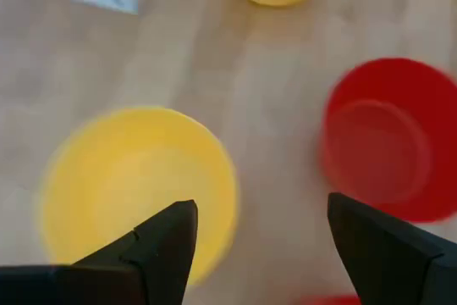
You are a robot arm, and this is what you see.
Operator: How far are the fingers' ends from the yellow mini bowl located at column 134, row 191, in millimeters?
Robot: 133 millimeters
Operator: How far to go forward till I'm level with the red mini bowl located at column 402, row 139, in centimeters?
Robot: 12.3 centimeters
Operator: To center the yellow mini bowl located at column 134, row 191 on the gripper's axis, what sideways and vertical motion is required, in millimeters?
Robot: left: 87 millimeters; down: 42 millimeters
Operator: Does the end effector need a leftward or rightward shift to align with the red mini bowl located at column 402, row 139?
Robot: right
